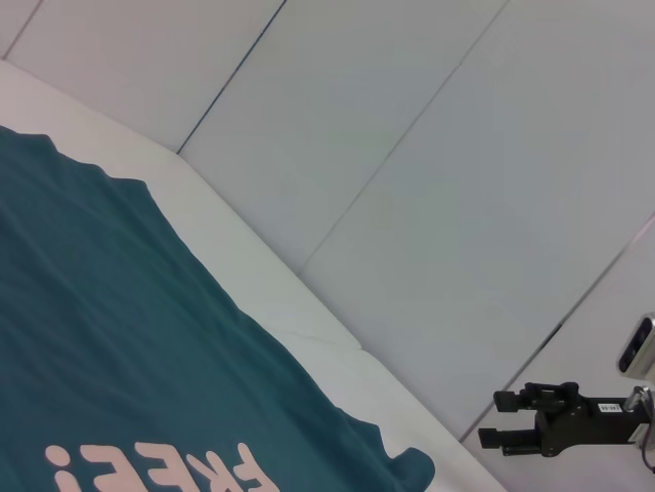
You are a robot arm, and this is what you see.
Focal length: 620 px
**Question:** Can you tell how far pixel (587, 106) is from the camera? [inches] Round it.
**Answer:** 34

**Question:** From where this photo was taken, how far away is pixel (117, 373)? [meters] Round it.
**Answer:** 0.42

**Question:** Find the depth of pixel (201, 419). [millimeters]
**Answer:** 443

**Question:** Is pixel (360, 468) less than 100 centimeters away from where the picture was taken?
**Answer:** yes

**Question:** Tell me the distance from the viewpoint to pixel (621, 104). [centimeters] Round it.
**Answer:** 84

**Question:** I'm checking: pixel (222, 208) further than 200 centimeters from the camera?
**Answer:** no

